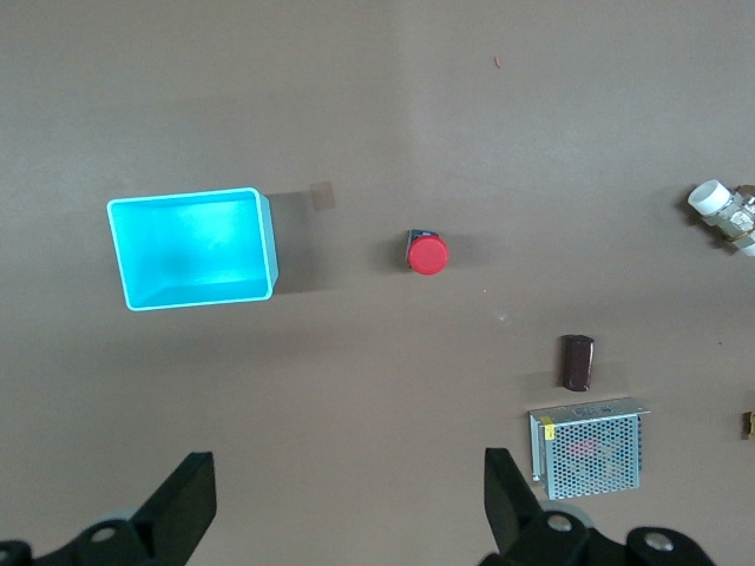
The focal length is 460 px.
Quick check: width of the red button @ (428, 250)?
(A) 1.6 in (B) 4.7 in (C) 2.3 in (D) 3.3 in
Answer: (A) 1.6 in
